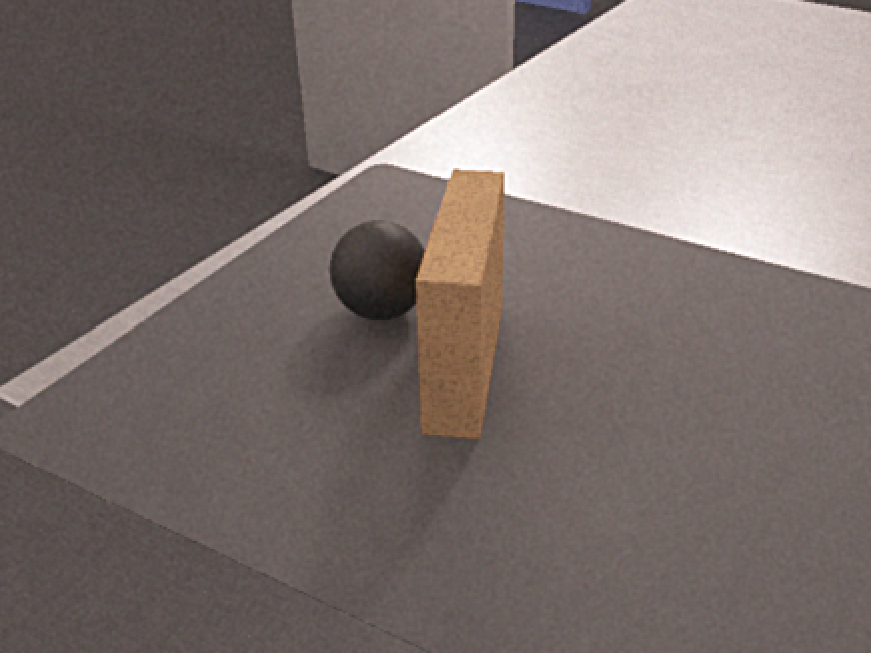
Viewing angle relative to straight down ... 55 degrees
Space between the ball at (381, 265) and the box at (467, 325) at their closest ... 14 mm
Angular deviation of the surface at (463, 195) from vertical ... 90 degrees
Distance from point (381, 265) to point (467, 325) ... 121 mm
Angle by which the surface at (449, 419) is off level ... 90 degrees
